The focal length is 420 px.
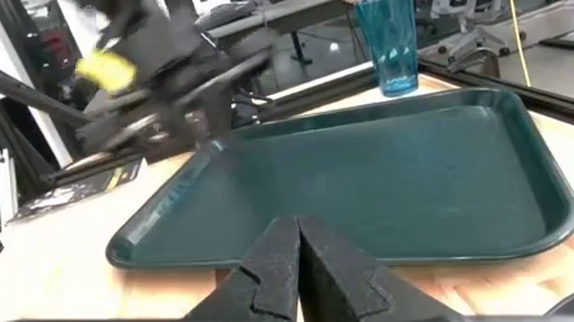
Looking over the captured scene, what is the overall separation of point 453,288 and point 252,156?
0.37m

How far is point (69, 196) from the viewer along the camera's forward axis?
65.1cm

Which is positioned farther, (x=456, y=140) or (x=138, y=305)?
(x=456, y=140)

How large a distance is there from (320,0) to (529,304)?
3.288 ft

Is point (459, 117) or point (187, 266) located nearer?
point (187, 266)

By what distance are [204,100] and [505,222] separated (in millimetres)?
273

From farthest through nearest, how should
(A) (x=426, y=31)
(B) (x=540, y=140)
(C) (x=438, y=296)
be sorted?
(A) (x=426, y=31) → (B) (x=540, y=140) → (C) (x=438, y=296)

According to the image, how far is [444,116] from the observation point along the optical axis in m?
0.57

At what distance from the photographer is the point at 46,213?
0.62 metres

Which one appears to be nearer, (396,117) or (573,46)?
(396,117)

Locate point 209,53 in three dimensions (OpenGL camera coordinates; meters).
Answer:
(-0.066, 0.091, -0.357)

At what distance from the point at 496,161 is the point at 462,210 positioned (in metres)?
0.09

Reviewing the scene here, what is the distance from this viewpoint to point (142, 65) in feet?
1.07

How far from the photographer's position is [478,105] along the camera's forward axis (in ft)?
1.88

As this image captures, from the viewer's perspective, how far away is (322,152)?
570 millimetres

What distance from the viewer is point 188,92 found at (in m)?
0.36

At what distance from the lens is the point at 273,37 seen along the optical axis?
1.221ft

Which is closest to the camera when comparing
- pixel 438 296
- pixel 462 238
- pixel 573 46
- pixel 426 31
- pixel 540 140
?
pixel 438 296

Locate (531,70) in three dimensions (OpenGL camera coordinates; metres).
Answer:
(1.661, 0.616, -2.970)

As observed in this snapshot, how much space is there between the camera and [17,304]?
1.417 ft

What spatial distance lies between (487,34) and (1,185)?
388.0 centimetres

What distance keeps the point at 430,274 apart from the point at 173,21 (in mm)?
275

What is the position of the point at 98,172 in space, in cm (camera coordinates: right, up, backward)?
(-33.5, -1.9, -72.6)
